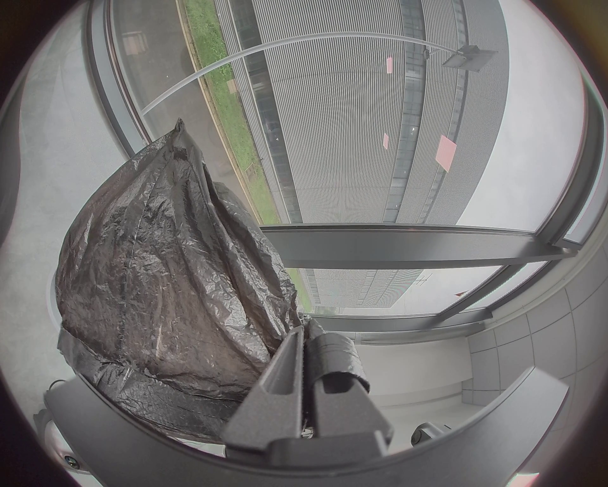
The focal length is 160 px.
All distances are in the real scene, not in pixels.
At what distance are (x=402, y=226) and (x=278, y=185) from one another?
1.703ft

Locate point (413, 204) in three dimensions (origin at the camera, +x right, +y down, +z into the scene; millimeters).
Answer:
(486, -179, 639)

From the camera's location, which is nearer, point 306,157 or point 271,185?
point 306,157

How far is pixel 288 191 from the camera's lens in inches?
22.42

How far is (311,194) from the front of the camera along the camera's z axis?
568 millimetres

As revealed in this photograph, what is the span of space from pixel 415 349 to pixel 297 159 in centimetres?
255.2

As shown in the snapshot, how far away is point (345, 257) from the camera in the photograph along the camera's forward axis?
579 mm

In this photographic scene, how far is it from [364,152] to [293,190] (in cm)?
26.8

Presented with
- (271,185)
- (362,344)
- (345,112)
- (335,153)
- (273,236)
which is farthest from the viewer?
(362,344)

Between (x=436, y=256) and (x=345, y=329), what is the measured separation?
1490 millimetres

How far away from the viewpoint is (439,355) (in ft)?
5.13

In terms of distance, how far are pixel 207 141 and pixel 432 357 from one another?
2988mm

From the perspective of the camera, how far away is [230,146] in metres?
0.47

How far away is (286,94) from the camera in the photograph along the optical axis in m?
0.32

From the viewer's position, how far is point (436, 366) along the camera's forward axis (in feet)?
4.89

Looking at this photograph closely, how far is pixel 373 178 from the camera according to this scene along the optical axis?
0.51m

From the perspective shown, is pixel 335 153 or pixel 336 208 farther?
pixel 336 208

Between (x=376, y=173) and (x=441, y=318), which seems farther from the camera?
(x=441, y=318)

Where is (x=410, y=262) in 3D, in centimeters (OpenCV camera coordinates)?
(38.9, 6.8, 53.7)

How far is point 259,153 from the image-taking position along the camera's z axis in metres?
0.48

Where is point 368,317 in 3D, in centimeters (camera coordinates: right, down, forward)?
(73.3, 83.5, 170.4)

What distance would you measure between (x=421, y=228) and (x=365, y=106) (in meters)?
0.52

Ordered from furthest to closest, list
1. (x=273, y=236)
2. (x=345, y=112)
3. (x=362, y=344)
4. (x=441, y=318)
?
(x=362, y=344) → (x=441, y=318) → (x=273, y=236) → (x=345, y=112)
